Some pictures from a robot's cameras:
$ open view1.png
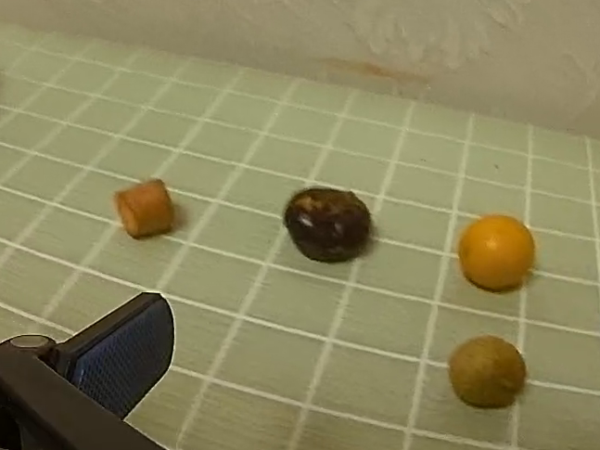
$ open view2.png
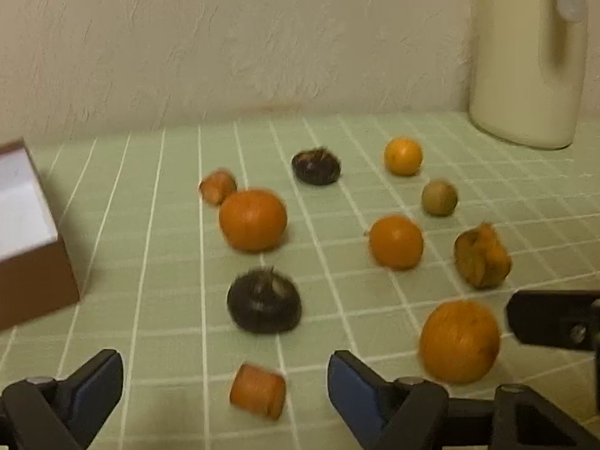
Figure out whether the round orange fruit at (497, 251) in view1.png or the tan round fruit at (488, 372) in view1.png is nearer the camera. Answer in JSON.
{"value": "tan round fruit"}
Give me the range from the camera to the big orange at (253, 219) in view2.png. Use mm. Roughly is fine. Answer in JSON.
{"value_mm": 290}
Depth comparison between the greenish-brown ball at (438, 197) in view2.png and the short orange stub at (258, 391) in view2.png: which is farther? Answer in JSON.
{"value": "greenish-brown ball"}
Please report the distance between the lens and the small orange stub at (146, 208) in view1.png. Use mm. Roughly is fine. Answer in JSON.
{"value_mm": 295}
